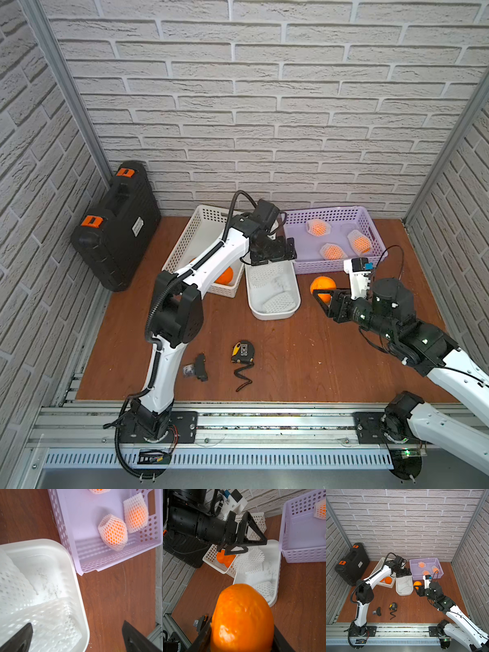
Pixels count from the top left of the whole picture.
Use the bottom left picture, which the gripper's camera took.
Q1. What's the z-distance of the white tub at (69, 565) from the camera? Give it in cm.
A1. Roughly 18.1 centimetres from the viewpoint.

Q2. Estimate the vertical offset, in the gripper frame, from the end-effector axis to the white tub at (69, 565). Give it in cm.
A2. 1.9 centimetres up.

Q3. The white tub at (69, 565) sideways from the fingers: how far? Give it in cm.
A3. Close to 1.6 centimetres left.

